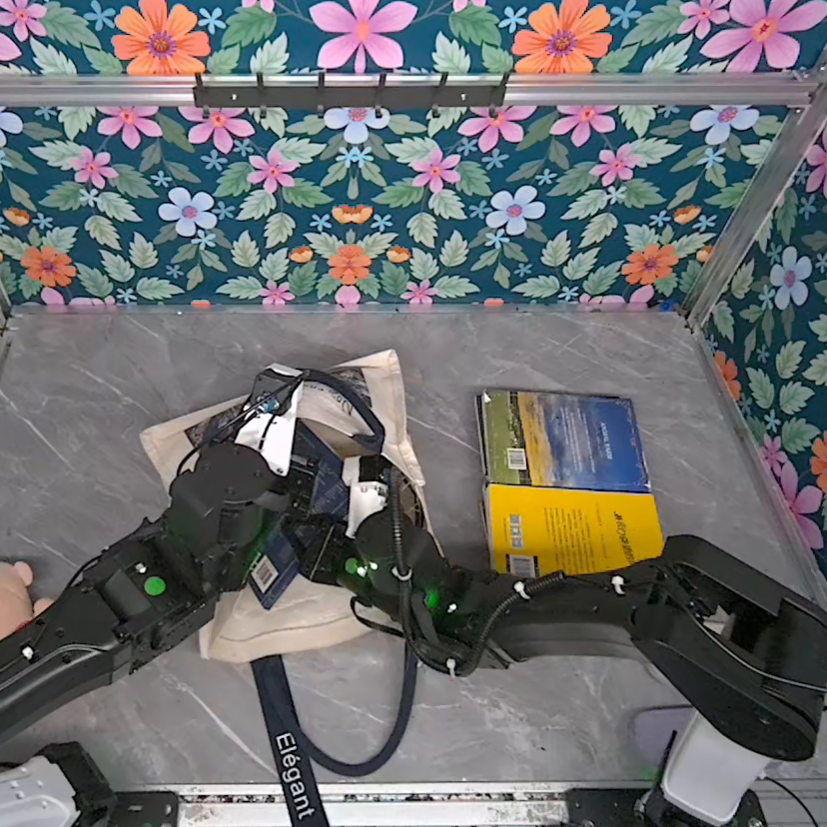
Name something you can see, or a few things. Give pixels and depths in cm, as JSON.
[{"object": "blue green Animal Farm book", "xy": [527, 435], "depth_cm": 99.4}, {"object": "metal hook rail", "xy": [442, 97], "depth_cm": 94.1}]
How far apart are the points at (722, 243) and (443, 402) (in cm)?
51.1
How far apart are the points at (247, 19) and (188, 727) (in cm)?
83.5
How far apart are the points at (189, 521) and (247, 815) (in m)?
0.440
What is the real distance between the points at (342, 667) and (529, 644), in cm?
32.6
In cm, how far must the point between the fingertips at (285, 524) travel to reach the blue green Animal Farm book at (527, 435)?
36.7
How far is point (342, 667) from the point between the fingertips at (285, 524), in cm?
18.4
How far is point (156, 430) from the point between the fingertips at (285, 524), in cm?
20.0
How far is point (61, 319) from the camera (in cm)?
123.0
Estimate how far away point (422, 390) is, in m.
1.126
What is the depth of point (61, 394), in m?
1.117
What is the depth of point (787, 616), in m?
0.497
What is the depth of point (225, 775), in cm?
79.0
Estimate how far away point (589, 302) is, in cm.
126.2
